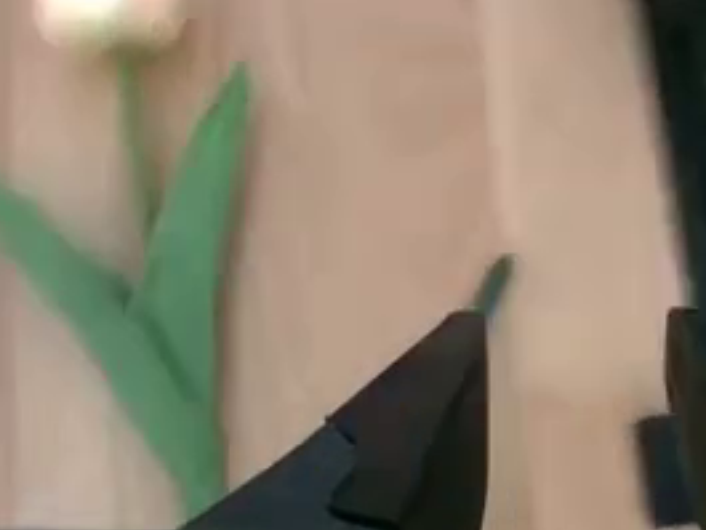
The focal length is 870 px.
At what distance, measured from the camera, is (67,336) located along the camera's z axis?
208 millimetres

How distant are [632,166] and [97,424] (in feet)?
0.464

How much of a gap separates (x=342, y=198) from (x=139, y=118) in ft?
0.174

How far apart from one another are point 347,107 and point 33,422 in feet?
0.332

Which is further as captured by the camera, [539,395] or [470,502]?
[539,395]

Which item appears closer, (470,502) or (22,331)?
(470,502)

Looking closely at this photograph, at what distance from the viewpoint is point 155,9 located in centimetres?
20.9

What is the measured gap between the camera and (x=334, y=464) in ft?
0.225

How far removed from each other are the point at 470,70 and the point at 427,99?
0.014 m

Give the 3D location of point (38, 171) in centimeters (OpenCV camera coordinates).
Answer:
(-7.3, -2.2, 21.7)

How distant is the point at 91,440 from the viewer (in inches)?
7.98

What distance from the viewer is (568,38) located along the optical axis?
0.223 meters

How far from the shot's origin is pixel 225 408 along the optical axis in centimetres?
20.4

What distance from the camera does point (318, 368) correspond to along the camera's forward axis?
8.08 inches

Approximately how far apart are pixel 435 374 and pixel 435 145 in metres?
0.139

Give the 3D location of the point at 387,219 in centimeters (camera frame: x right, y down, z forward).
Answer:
(0.9, -1.1, 21.3)

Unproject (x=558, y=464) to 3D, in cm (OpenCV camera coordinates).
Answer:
(4.8, 4.6, 19.9)

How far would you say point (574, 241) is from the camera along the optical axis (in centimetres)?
21.1

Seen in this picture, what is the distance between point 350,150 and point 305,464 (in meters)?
0.154

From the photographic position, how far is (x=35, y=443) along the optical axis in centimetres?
20.3

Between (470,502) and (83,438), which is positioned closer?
(470,502)
